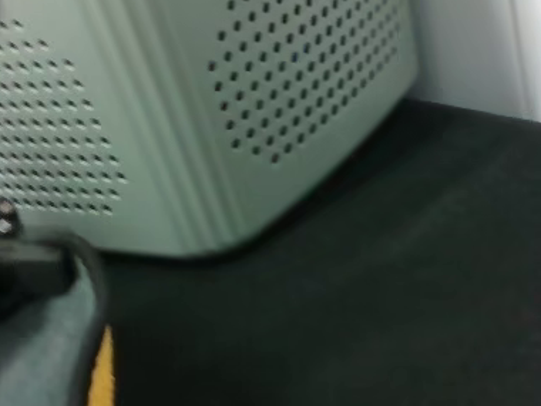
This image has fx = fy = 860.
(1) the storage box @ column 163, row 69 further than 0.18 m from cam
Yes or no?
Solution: Yes.
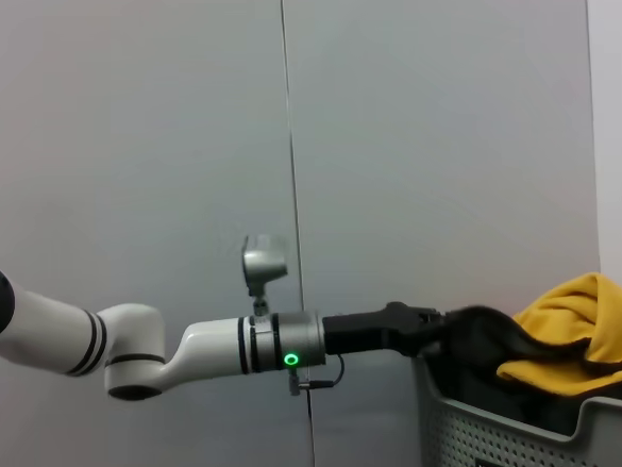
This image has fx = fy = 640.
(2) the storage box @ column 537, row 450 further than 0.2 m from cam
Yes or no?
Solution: Yes.
